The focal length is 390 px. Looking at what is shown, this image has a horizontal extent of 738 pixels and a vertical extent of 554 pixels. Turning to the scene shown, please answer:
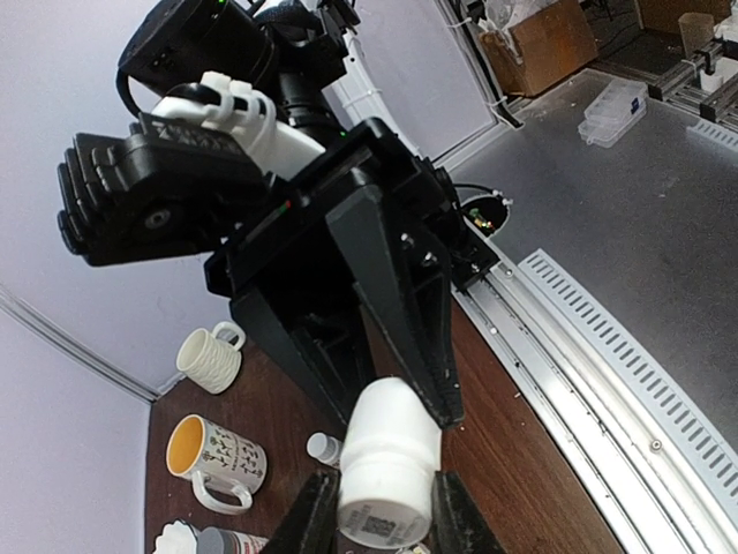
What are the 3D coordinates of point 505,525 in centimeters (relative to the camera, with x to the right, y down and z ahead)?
(11.8, 22.2, 30.5)

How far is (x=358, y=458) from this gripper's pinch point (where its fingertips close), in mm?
11

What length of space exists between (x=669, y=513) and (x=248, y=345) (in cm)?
68.6

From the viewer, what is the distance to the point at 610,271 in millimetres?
397

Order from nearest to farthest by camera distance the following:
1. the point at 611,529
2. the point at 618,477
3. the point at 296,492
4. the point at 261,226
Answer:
the point at 261,226 < the point at 611,529 < the point at 618,477 < the point at 296,492

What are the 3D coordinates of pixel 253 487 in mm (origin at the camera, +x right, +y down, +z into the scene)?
(-174, 272, 466)

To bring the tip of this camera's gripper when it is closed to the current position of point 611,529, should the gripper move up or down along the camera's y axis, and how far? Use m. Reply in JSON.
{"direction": "down", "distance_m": 0.155}

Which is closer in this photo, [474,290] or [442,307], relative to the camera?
[442,307]

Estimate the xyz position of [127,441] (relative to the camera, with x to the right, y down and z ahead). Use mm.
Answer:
(-556, 336, 687)

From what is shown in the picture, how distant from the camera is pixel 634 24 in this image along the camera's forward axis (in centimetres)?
198.2

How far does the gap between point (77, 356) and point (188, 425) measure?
0.480 m

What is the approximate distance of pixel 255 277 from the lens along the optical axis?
0.141 metres

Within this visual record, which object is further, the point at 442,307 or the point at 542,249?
the point at 542,249

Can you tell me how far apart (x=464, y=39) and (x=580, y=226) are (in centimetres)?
39.4

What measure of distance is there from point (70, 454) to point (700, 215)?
1085 millimetres

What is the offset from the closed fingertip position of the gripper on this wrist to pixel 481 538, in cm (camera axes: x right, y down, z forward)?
(1.8, -0.5, -3.1)

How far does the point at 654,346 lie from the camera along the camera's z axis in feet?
1.051

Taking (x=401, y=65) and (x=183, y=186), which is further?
(x=401, y=65)

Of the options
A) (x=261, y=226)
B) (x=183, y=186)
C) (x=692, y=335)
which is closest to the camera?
(x=183, y=186)

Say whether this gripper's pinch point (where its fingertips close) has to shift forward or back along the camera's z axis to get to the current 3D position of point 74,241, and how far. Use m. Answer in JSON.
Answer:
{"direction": "back", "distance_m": 0.024}

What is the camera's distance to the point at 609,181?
46.8 centimetres

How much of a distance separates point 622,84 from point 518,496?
2.079 ft

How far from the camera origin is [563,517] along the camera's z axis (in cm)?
28.1

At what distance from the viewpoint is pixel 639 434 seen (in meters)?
0.284

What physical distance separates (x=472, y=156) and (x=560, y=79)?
0.280 metres

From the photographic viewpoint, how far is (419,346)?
119 millimetres

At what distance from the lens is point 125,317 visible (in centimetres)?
71.0
